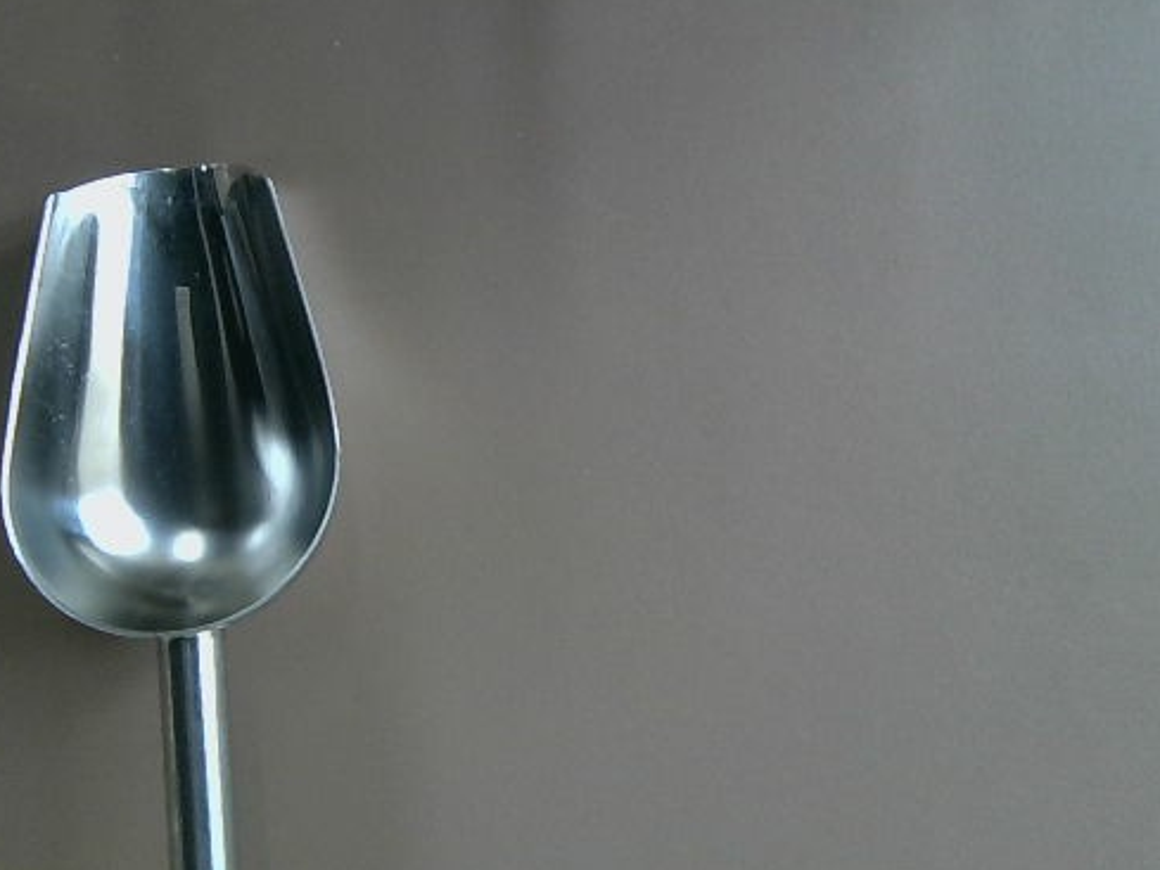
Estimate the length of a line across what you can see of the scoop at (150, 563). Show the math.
Real size: about 7.8 cm
Edge pixels: (12, 547), (290, 580)
Size in pixels = sqrt((290 - 12)^2 + (580 - 547)^2) = 280 px
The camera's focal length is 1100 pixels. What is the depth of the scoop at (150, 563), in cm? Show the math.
Depth = focal length * real size / size in pixels = 1100 * 7.8 / 280 = 30.6 cm
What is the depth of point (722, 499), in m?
0.356
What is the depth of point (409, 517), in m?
0.356
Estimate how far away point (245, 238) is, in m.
0.341
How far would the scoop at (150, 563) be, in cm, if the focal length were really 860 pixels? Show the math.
Depth = focal length * real size / size in pixels = 860 * 7.8 / 280 = 24.0 cm
